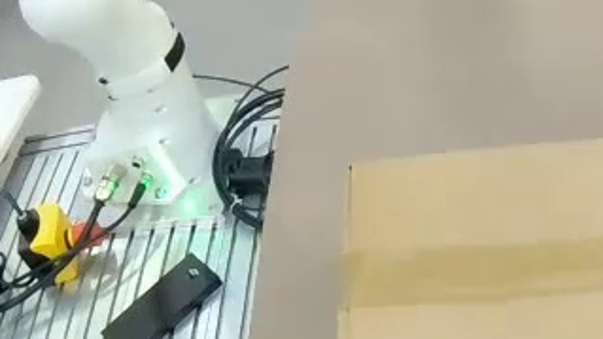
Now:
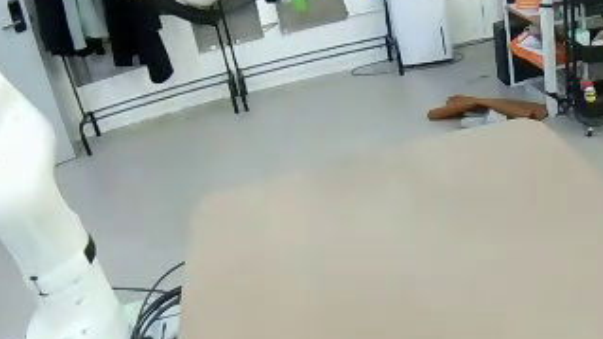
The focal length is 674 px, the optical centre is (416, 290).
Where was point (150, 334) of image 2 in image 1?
[237, 145]
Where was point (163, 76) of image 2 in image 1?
out of view
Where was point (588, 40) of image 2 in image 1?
out of view
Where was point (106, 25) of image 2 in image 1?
out of view
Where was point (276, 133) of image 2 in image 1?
out of view
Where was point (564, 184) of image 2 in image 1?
out of view
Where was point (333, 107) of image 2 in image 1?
out of view
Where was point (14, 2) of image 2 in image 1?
out of view
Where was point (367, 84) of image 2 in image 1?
out of view
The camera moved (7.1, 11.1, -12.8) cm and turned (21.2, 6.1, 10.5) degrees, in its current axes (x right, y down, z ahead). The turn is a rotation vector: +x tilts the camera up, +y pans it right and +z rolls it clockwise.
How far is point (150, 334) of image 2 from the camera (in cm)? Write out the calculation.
Match in image 1: (237, 145)
Lens distortion: too large to triangulate
Estimated depth ≈ 96.5 cm
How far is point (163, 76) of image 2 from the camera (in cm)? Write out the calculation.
Match in image 1: out of view, so can't triangulate
Estimated depth ≈ 385.2 cm
